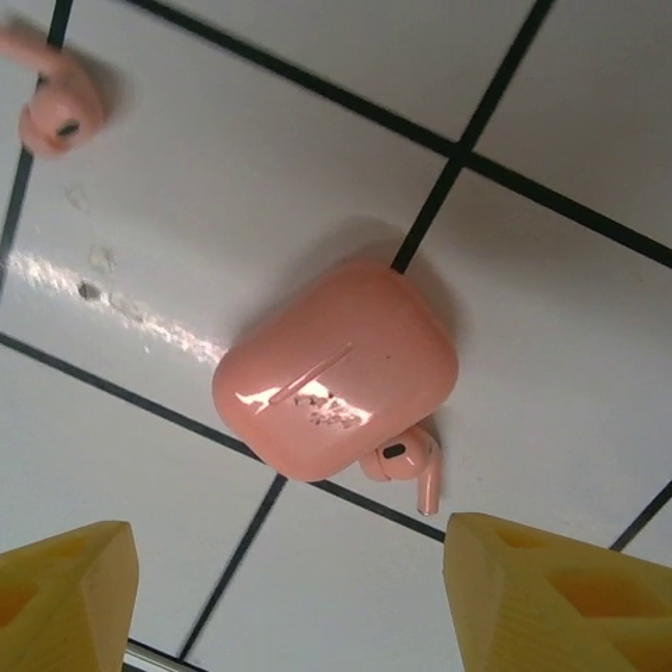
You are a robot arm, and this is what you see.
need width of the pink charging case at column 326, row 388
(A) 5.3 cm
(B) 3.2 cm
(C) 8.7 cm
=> A
